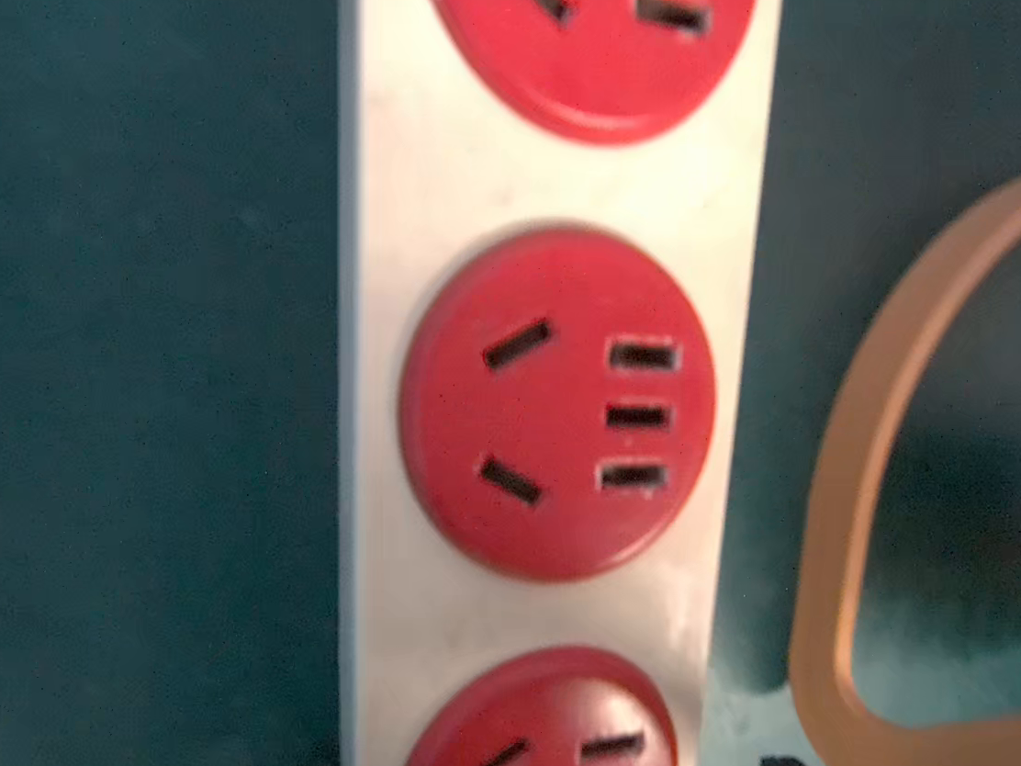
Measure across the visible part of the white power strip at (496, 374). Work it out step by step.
Physical size ≈ 4.8 cm
Opposite edges: (341, 374), (738, 376)
Size in pixels = √((738 - 341)² + (376 - 374)²) = 397 px
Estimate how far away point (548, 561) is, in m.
0.073
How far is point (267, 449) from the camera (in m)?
0.084
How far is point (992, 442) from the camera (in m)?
0.135
